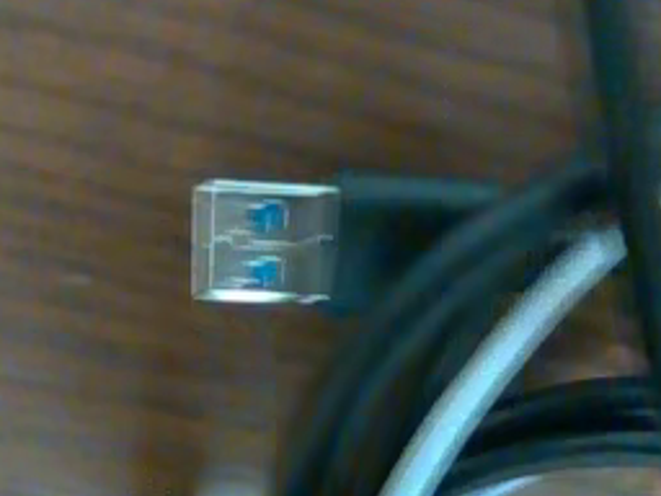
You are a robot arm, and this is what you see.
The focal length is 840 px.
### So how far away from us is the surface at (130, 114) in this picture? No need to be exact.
approx. 8 centimeters

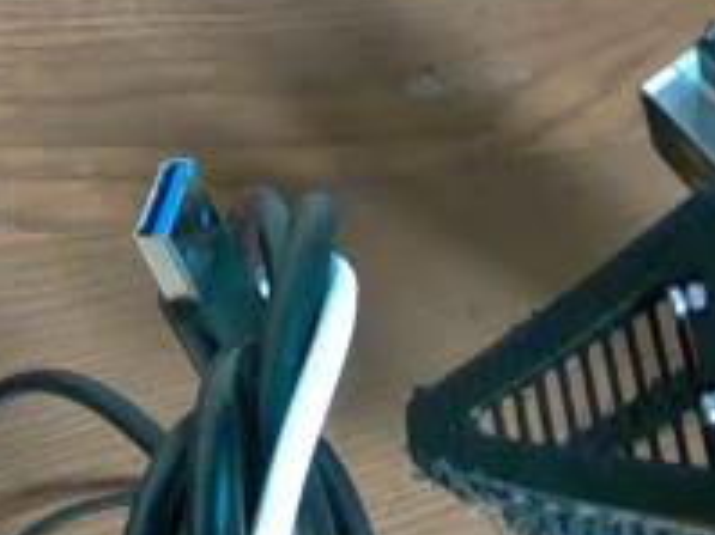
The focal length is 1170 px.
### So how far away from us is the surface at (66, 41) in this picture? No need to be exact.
approx. 44 centimeters

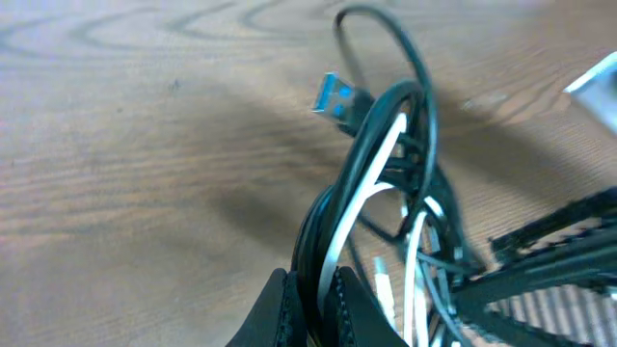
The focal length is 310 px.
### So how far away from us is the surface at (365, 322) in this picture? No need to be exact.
approx. 6 centimeters

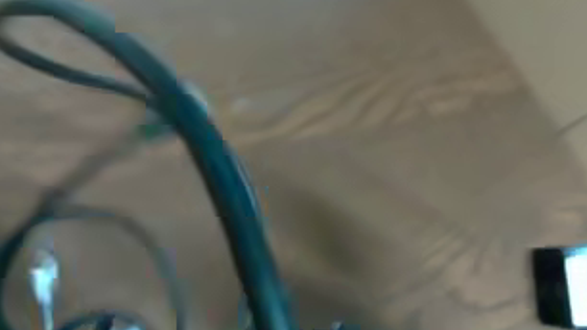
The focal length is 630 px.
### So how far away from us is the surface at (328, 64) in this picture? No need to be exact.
approx. 66 centimeters

